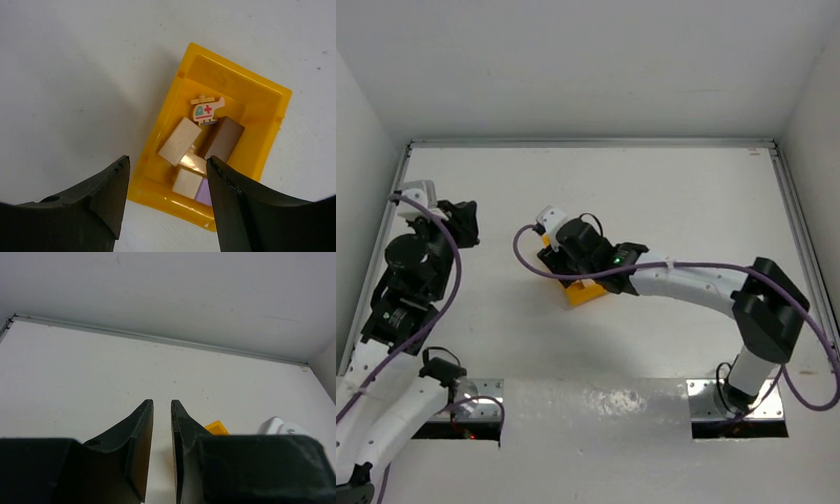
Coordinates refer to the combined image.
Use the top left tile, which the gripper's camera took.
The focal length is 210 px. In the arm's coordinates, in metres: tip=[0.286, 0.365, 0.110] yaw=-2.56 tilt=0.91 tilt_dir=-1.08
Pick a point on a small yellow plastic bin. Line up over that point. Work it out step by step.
Small yellow plastic bin: at (237, 80)
Spot straight below the gripper: (158, 151)
Error right in the picture ≈ 0.084 m
Error up in the picture ≈ 0.079 m
Picture right, in the arm's axes = (cos(yaw), sin(yaw)) = (cos(-2.56), sin(-2.56)) = (-0.836, -0.549)
Picture up, in the arm's axes = (-sin(yaw), cos(yaw)) = (0.549, -0.836)
Move = error right * picture right + error up * picture up = 0.084 * (-0.836, -0.549) + 0.079 * (0.549, -0.836) = (-0.027, -0.112) m
New position = tip + move = (0.286, 0.365) + (-0.027, -0.112) = (0.259, 0.253) m
Distance to move = sqrt((-0.027)^2 + (-0.112)^2) = 0.115 m
Lined up already (within 0.02 m)? 0.115 >= 0.02, so no
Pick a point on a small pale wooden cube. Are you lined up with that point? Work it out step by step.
Small pale wooden cube: at (187, 183)
Spot straight below the gripper: (158, 151)
Error right in the picture ≈ 0.032 m
Error up in the picture ≈ -0.037 m
Picture right, in the arm's axes = (cos(yaw), sin(yaw)) = (cos(-2.56), sin(-2.56)) = (-0.836, -0.549)
Picture up, in the arm's axes = (-sin(yaw), cos(yaw)) = (0.549, -0.836)
Move = error right * picture right + error up * picture up = 0.032 * (-0.836, -0.549) + (-0.037) * (0.549, -0.836) = (-0.047, 0.013) m
New position = tip + move = (0.286, 0.365) + (-0.047, 0.013) = (0.239, 0.378) m
Distance to move = sqrt((-0.047)^2 + 0.013^2) = 0.049 m
Lined up (within 0.02 m)? 0.049 >= 0.02, so no
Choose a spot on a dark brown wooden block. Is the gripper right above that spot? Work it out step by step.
Dark brown wooden block: at (225, 139)
Spot straight below the gripper: (158, 151)
Error right in the picture ≈ 0.080 m
Error up in the picture ≈ 0.014 m
Picture right, in the arm's axes = (cos(yaw), sin(yaw)) = (cos(-2.56), sin(-2.56)) = (-0.836, -0.549)
Picture up, in the arm's axes = (-sin(yaw), cos(yaw)) = (0.549, -0.836)
Move = error right * picture right + error up * picture up = 0.080 * (-0.836, -0.549) + 0.014 * (0.549, -0.836) = (-0.059, -0.056) m
New position = tip + move = (0.286, 0.365) + (-0.059, -0.056) = (0.227, 0.309) m
Distance to move = sqrt((-0.059)^2 + (-0.056)^2) = 0.081 m
Lined up (within 0.02 m)? 0.081 >= 0.02, so no
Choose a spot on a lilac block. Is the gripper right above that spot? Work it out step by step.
Lilac block: at (201, 196)
Spot straight below the gripper: (158, 151)
Error right in the picture ≈ 0.048 m
Error up in the picture ≈ -0.052 m
Picture right, in the arm's axes = (cos(yaw), sin(yaw)) = (cos(-2.56), sin(-2.56)) = (-0.836, -0.549)
Picture up, in the arm's axes = (-sin(yaw), cos(yaw)) = (0.549, -0.836)
Move = error right * picture right + error up * picture up = 0.048 * (-0.836, -0.549) + (-0.052) * (0.549, -0.836) = (-0.069, 0.017) m
New position = tip + move = (0.286, 0.365) + (-0.069, 0.017) = (0.217, 0.382) m
Distance to move = sqrt((-0.069)^2 + 0.017^2) = 0.071 m
Lined up (within 0.02 m)? 0.071 >= 0.02, so no
